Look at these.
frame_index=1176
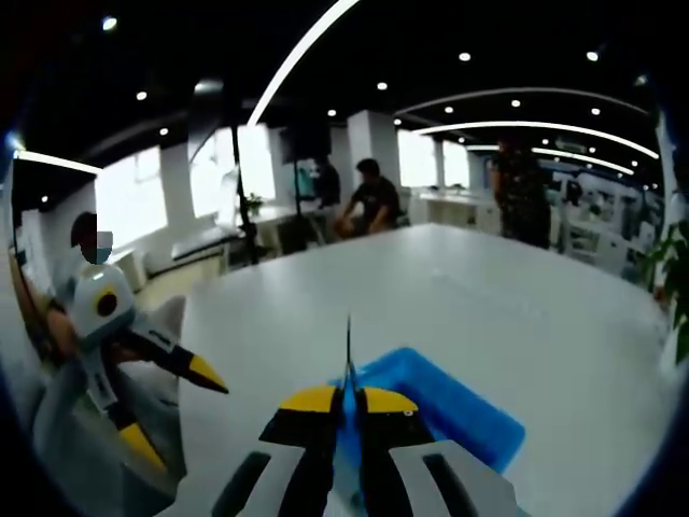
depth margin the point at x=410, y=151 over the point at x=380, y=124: 107.4 cm.
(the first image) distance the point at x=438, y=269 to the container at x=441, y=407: 43.5 cm.
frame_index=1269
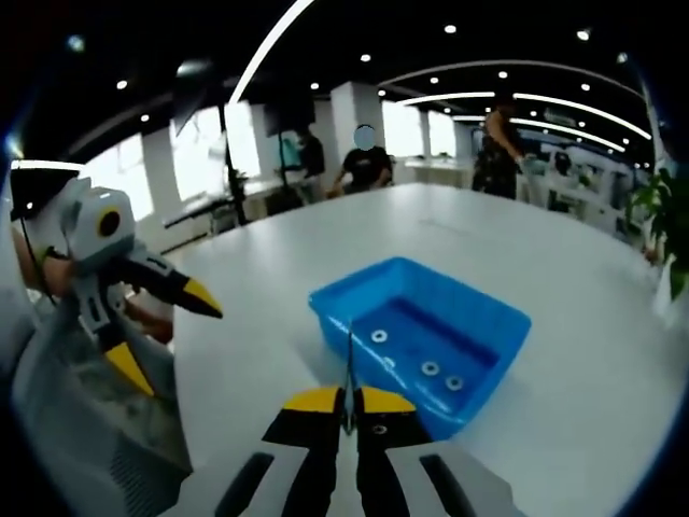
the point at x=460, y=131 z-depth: 461.3 cm.
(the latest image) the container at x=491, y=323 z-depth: 17.2 cm.
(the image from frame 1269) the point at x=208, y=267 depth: 44.4 cm.
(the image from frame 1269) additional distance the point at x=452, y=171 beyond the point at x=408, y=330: 225.2 cm.
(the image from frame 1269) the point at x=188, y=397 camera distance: 16.5 cm.
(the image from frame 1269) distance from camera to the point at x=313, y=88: 323.6 cm.
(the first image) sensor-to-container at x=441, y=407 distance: 19.7 cm.
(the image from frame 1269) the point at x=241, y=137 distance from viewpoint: 321.5 cm.
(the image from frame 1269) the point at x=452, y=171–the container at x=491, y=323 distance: 294.8 cm.
